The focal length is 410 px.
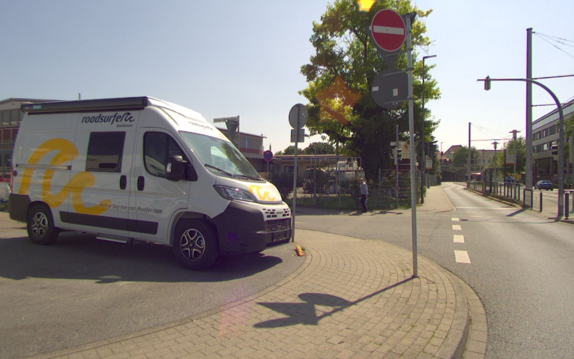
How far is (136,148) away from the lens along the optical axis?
20.8 feet

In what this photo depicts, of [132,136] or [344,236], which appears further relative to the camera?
[344,236]

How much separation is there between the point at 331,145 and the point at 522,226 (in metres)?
18.5

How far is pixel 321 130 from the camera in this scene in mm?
32611

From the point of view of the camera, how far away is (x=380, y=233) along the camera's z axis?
1206 cm

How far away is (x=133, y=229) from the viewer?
6308 millimetres

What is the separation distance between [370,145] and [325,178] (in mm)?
9376

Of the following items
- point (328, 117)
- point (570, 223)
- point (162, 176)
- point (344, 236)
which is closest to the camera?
point (162, 176)

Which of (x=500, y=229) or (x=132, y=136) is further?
(x=500, y=229)

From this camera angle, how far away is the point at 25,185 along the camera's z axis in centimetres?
733

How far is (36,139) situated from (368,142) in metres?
23.1

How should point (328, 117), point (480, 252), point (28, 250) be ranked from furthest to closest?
point (328, 117)
point (480, 252)
point (28, 250)

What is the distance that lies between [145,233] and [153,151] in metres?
1.31

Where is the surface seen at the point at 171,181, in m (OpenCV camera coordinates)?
(-1.75, 0.03, 6.03)

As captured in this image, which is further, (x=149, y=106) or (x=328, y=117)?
(x=328, y=117)

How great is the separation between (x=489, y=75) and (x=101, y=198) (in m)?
19.7

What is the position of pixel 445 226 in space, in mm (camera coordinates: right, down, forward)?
(5313, 1516, 14107)

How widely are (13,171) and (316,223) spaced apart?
9.87 meters

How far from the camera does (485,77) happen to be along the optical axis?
20349 millimetres

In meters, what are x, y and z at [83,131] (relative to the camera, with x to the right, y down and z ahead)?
(-3.56, -0.81, 6.86)

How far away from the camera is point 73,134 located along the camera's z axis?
6.94 metres

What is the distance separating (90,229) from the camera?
6671mm

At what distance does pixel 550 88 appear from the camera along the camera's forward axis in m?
19.3
